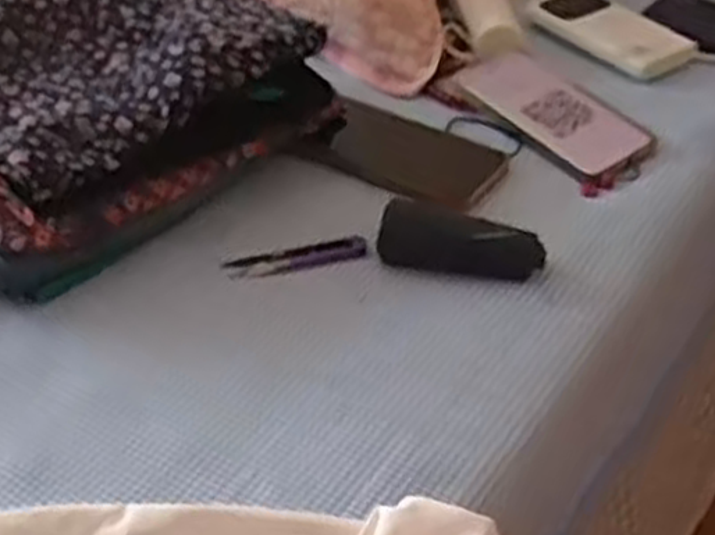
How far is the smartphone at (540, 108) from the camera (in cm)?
82.8
